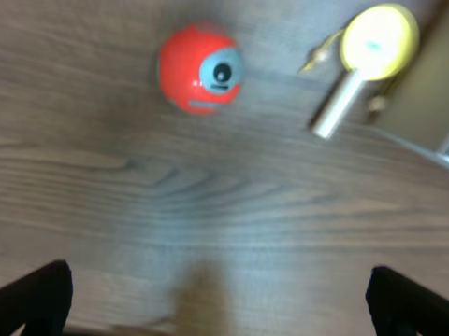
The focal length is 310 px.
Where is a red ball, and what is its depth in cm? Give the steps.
Position in the image: (200, 64)
Opposite edges: (162, 90), (237, 49)
Apparent span = √((237 - 162)² + (90 - 49)²) = 85 px
Physical span ≈ 5.3 cm
Distance = focal length · physical span / apparent span = 310 · 5.3 / 85 = 19.3 cm
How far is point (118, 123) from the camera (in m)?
0.249
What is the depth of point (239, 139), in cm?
25.2
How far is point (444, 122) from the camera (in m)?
0.171
